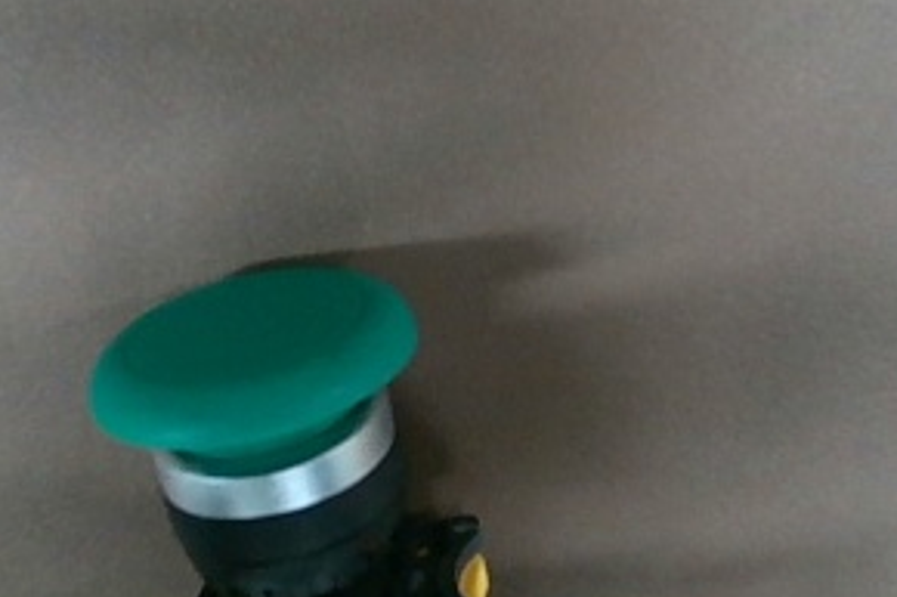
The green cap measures 3.9 cm across.
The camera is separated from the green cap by 14.0 cm.
